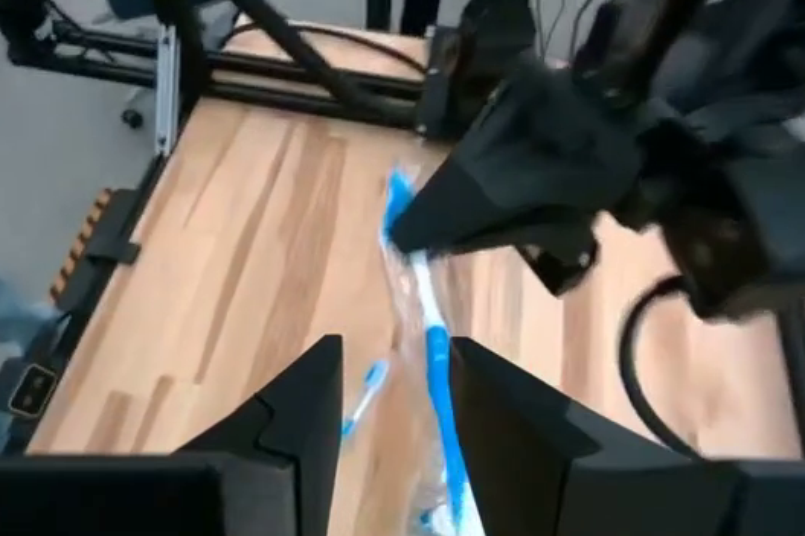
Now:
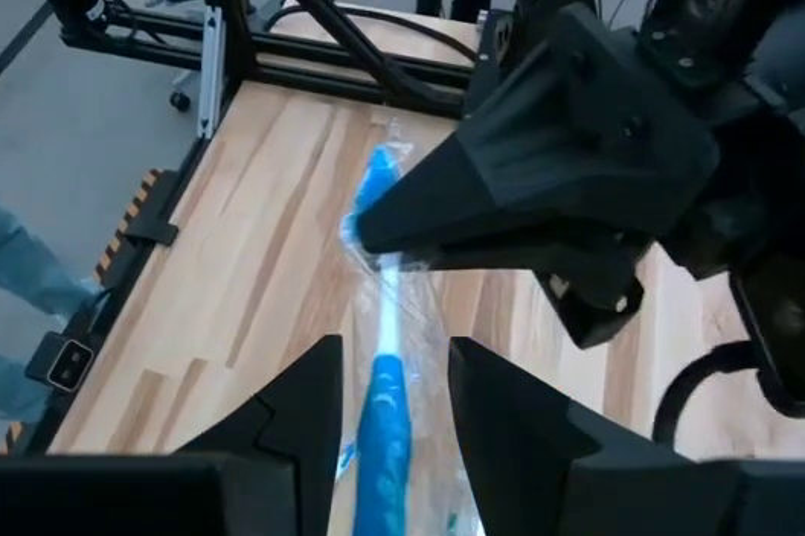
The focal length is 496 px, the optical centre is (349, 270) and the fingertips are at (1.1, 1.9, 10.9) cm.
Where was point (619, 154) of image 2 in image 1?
[574, 157]
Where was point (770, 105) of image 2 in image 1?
[669, 117]
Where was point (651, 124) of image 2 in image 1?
[594, 138]
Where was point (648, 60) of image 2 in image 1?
[584, 93]
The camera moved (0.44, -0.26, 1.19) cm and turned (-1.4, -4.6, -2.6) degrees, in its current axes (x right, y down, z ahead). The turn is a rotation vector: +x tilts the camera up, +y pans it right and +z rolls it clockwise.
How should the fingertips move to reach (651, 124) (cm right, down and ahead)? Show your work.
Same point in image 1: (594, 138)
Lens distortion: small
With the camera's turn undone = (594, 138) rotated by (1.4, 4.6, 2.6) degrees = (654, 131)
Parallax in y = 131 - 124 = 7 px, too small to triangulate
Estimated depth ≈ 11.6 cm
Right of the camera = (x - centre x) × depth / focal length = (651 - 349) × 11.6 / 496 = 7.1 cm
Down from the camera = (y - centre y) × depth / focal length = (124 - 270) × 11.6 / 496 = -3.4 cm
From the fingertips = (right, down, depth) - fingertips = (7.1, -3.4, 11.6) - (1.1, 1.9, 10.9) = (6.0, -5.3, 0.7) cm
Is that point where the fingertips would close? no
